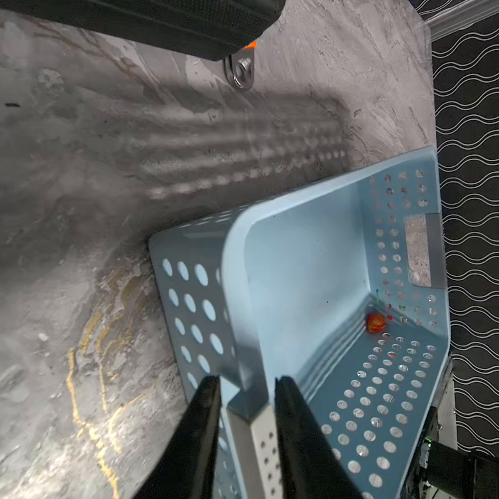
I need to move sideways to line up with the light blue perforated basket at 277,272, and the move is 20 mm right.
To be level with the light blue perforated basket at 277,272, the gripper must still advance 127 mm.
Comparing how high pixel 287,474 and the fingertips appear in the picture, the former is lower.
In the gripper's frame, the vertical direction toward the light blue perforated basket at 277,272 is down.
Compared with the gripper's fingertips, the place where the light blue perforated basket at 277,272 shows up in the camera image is higher.
